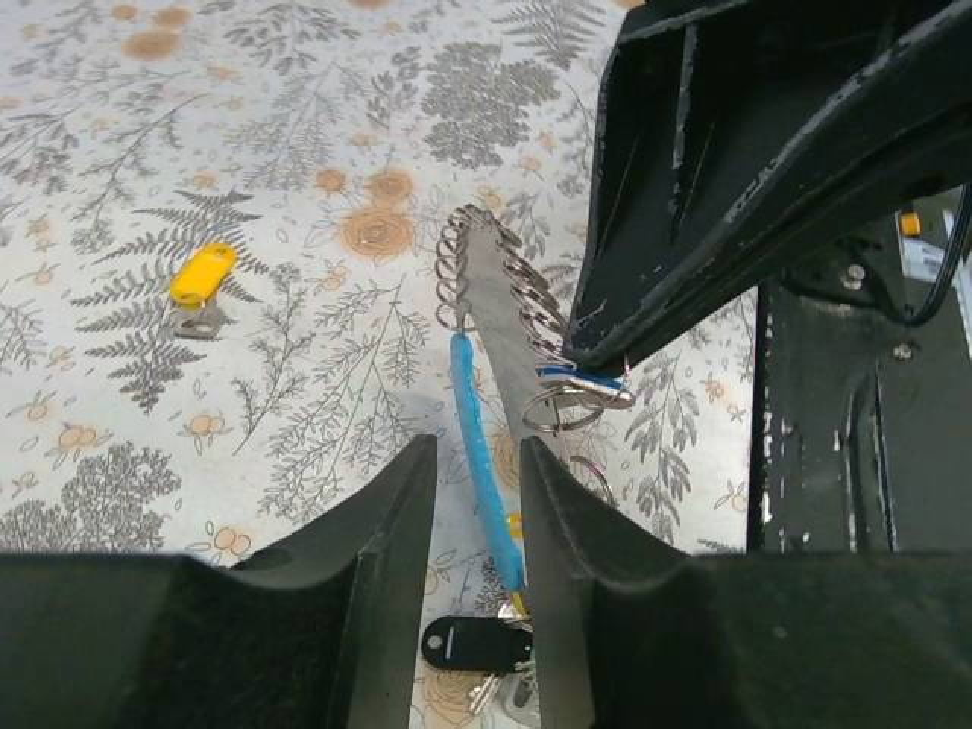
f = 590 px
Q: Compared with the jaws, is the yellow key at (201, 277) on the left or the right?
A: left
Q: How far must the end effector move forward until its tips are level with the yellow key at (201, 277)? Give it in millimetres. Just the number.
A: 169
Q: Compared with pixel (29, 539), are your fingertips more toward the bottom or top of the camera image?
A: top
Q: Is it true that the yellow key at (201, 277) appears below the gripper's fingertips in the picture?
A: no
